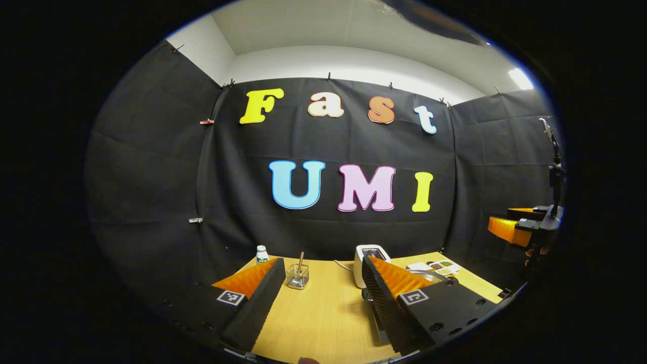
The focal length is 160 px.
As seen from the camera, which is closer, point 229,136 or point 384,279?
point 384,279

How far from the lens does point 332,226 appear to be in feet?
3.14

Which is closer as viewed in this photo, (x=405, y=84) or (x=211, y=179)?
(x=211, y=179)

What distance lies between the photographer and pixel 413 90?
3.351ft

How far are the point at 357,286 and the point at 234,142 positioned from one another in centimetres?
115.7

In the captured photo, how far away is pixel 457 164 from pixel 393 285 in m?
1.38

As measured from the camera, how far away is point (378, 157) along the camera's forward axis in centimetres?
97.2

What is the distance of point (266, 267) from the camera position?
11.4 cm

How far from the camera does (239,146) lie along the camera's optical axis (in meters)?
0.91

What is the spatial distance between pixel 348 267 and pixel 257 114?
1.20m

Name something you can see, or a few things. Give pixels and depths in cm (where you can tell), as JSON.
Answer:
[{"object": "white toaster", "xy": [359, 268]}, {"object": "wire basket", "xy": [297, 276]}, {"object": "small white bottle", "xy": [261, 254], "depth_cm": 57.6}]

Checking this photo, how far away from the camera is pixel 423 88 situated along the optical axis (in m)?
1.03

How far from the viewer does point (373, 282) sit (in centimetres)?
9.9

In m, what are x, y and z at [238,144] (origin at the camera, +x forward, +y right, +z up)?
(0.911, -0.562, 0.295)

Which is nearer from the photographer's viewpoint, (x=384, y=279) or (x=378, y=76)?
(x=384, y=279)

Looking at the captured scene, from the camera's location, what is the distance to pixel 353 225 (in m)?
0.96

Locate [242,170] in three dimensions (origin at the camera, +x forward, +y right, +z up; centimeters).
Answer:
(91.4, -52.1, 10.4)

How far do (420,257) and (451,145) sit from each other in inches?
39.26
